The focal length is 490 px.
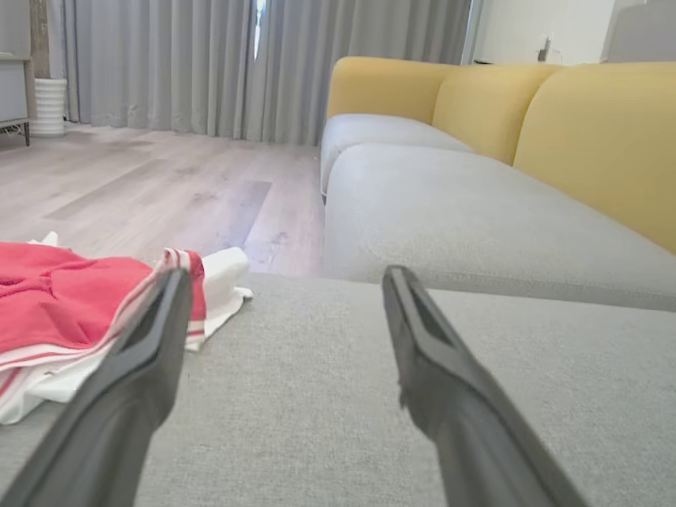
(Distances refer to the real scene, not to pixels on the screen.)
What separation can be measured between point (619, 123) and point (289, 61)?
2.866m

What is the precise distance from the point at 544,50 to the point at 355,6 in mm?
1674

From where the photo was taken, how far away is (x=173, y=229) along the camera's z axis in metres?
1.677

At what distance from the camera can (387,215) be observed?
0.861 meters

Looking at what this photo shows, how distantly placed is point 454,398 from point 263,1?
12.772 ft

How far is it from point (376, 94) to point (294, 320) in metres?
2.670

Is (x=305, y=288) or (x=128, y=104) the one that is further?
(x=128, y=104)

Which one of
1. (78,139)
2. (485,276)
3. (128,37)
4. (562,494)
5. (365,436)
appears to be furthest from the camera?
(128,37)

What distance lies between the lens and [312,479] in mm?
254

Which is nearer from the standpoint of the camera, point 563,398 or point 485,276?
point 563,398

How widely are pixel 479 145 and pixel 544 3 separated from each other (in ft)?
2.958

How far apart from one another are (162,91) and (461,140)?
8.027ft

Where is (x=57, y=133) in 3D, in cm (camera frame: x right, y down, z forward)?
(-183.3, -78.8, 299.6)

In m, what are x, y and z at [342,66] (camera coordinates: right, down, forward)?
(0.023, -1.106, 2.884)

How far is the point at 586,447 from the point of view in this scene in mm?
303

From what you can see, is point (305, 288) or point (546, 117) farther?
point (546, 117)

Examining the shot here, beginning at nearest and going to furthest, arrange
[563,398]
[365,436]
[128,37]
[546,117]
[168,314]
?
[168,314], [365,436], [563,398], [546,117], [128,37]

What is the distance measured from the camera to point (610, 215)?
1.150m

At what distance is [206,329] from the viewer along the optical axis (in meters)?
0.365

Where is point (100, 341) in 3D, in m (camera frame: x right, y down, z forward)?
(-0.151, 0.056, 0.298)

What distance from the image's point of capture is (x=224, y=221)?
1830 mm

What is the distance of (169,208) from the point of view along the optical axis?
75.36 inches

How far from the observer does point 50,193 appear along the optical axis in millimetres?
1894
